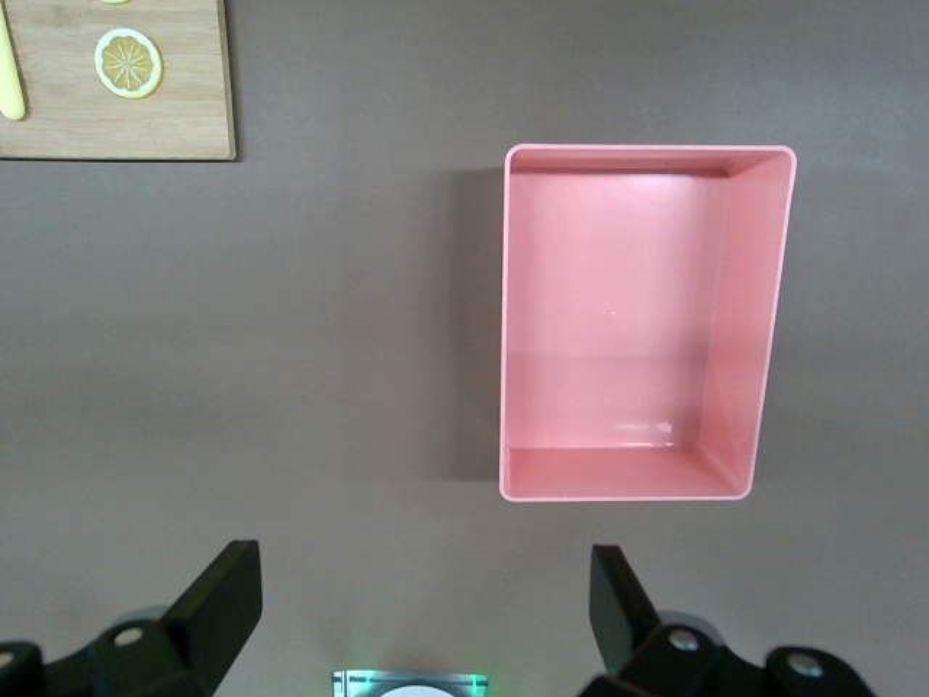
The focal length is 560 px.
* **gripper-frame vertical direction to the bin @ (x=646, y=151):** up
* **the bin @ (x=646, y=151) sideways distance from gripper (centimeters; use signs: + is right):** +17
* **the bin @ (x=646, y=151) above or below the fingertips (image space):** above
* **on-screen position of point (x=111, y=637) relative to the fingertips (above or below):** below
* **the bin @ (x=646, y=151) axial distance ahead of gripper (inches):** 13
